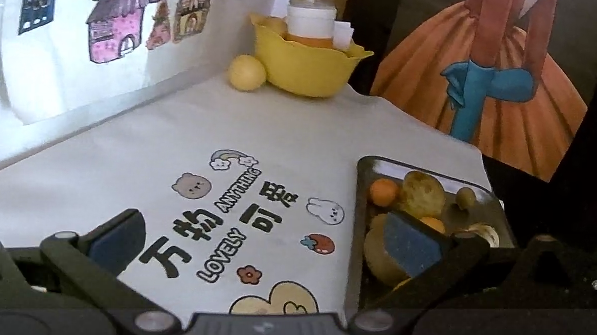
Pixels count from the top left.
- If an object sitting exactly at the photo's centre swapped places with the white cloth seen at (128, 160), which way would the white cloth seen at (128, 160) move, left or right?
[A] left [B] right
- B
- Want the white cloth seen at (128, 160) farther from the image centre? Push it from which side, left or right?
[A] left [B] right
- B
